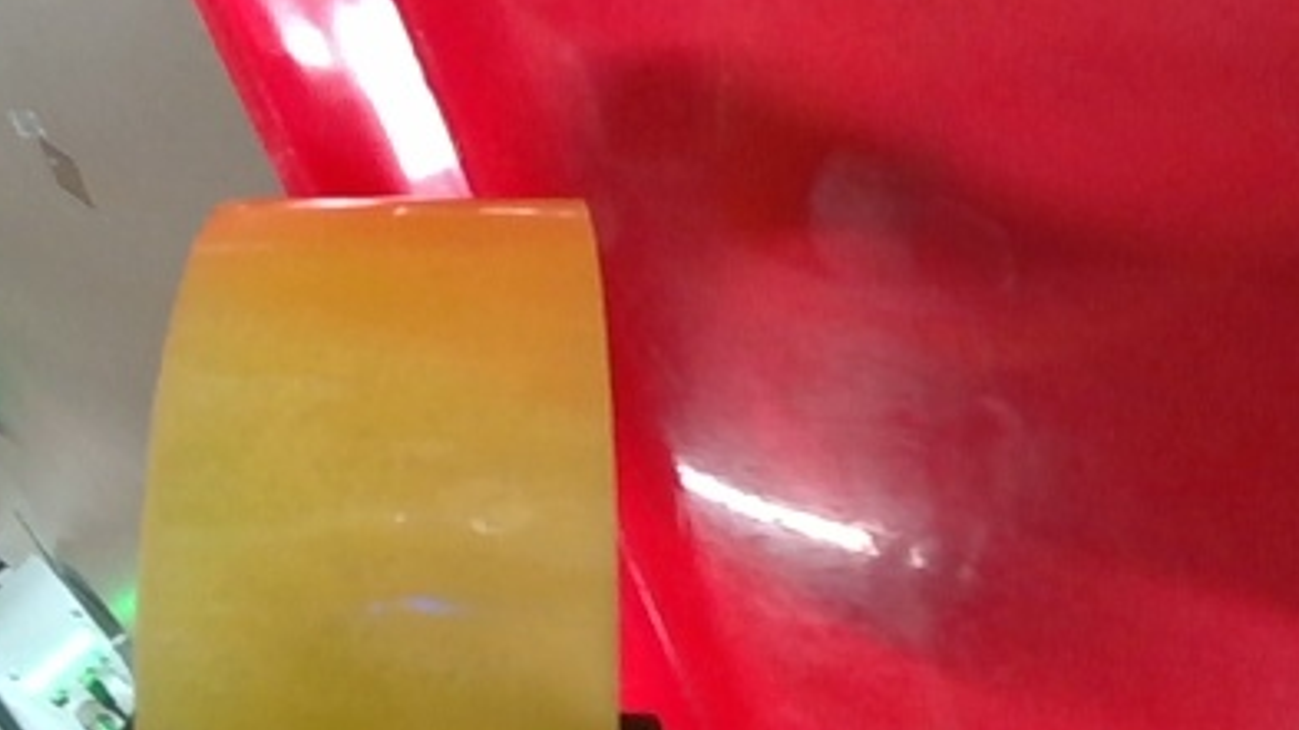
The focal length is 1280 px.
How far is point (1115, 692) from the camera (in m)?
0.206
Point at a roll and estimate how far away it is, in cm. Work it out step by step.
Position in the image: (381, 526)
Edges: (139, 619), (614, 614)
Span in pixels = √((614 − 139)² + (619 − 614)²) = 475 px
Real span ≈ 4.7 cm
Depth = focal length × real span ÷ span in pixels = 1280 × 4.7 ÷ 475 = 12.7 cm
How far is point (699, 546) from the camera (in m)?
0.283
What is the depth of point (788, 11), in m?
0.177
